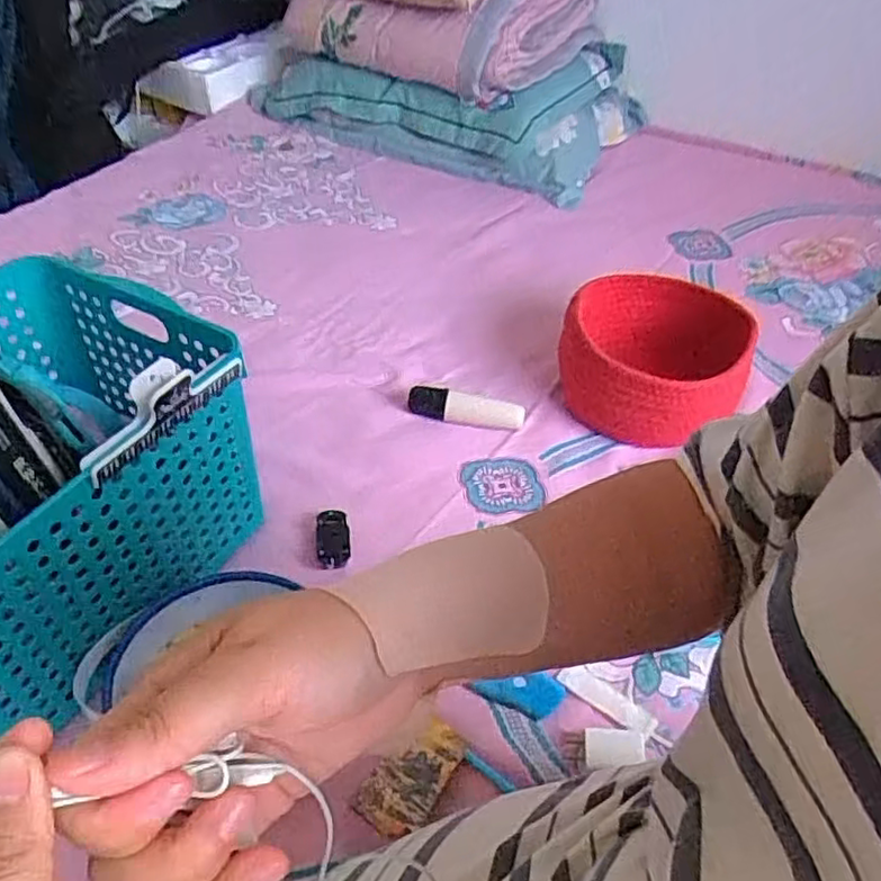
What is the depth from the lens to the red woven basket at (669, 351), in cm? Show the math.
Edges: (558, 358), (754, 358)
True size across the view ≈ 22.7 cm
Size in the image = 754 − 558 = 196 px
Focal length ≈ 730 px
Depth = focal length × true size ÷ size in the image = 730 × 22.7 ÷ 196 = 84.5 cm
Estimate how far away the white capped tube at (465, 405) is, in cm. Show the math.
Edges: (405, 398), (525, 419)
True size across the view ≈ 14.1 cm
Size in the image = √((525 − 405)² + (419 − 398)²) = 122 px
Depth = focal length × true size ÷ size in the image = 730 × 14.1 ÷ 122 = 84.4 cm
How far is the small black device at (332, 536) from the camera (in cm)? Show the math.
Edges: (331, 509), (334, 570)
True size across the view ≈ 5.9 cm
Size in the image = √((334 − 331)² + (570 − 509)²) = 61 px
Depth = focal length × true size ÷ size in the image = 730 × 5.9 ÷ 61 = 70.6 cm
